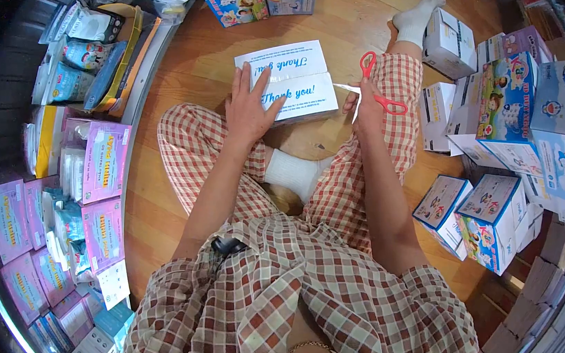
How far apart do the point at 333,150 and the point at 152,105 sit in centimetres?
57.5

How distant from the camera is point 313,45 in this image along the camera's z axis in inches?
15.00

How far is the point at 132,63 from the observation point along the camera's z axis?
13.89 inches

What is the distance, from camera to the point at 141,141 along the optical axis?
0.576m

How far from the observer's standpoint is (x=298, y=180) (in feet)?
1.620

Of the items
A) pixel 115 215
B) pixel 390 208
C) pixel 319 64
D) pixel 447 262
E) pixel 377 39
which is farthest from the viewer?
pixel 447 262

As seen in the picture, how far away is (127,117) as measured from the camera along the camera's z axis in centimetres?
43.0

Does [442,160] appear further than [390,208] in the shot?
Yes

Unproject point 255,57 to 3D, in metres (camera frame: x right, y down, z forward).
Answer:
(-0.059, -0.251, 0.395)

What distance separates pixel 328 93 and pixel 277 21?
0.334 meters

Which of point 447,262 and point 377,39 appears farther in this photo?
point 447,262

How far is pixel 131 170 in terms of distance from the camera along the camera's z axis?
59.0 centimetres

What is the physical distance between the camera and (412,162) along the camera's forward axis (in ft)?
1.327

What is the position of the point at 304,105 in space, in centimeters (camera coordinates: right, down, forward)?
(4.2, -14.1, 40.2)

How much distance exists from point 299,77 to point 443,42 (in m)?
0.441

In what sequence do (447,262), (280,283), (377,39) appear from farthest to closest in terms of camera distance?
(447,262), (377,39), (280,283)

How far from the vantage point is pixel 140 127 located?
1.861 ft

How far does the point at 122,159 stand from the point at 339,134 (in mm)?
574

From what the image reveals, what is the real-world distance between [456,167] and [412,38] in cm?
43.1

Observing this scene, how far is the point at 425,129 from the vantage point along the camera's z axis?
49.6 cm

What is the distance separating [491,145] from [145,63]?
0.795 meters

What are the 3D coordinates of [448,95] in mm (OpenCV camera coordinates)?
(414, -215, 384)

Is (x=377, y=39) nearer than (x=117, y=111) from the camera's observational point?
No
